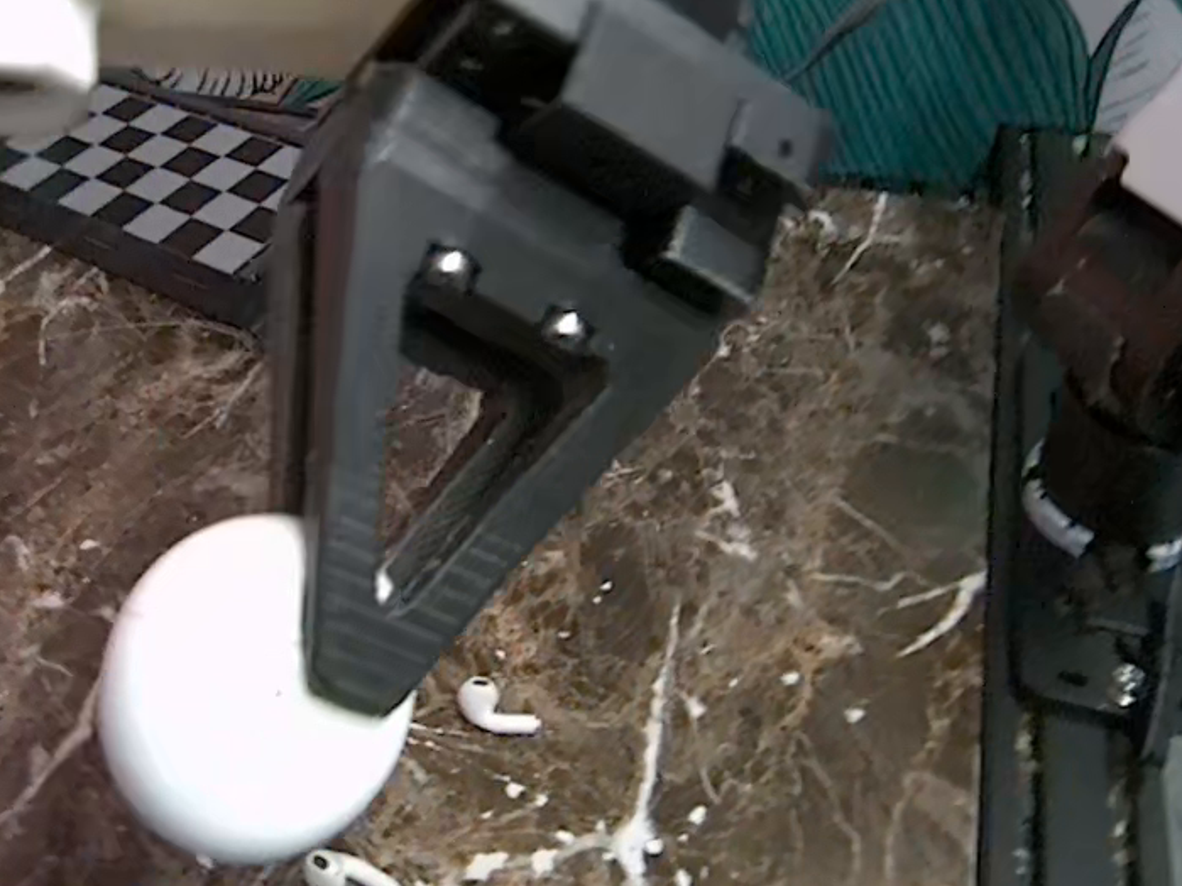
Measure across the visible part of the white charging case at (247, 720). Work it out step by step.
Actual size ~ 4.8 cm
Edges: (157, 561), (319, 847)
Apparent size = sqrt((319 - 157)**2 + (847 - 561)**2) = 329 px
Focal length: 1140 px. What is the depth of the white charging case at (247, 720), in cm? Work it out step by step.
Depth = focal length * actual size / apparent size = 1140 * 4.8 / 329 = 16.6 cm
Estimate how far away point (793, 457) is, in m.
0.530
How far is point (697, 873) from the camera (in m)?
0.392
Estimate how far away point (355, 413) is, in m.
0.170
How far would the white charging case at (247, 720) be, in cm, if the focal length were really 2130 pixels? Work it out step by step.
Depth = focal length * actual size / apparent size = 2130 * 4.8 / 329 = 31.1 cm
